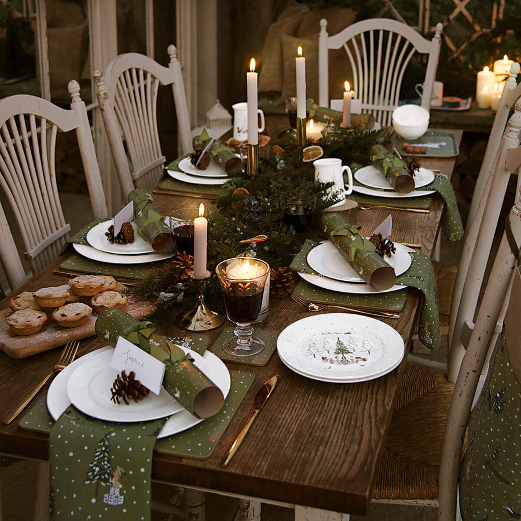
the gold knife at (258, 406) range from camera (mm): 1502
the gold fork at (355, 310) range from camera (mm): 1765
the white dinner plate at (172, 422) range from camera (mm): 1451
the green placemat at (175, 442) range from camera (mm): 1427
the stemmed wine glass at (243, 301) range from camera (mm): 1583
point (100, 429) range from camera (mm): 1436
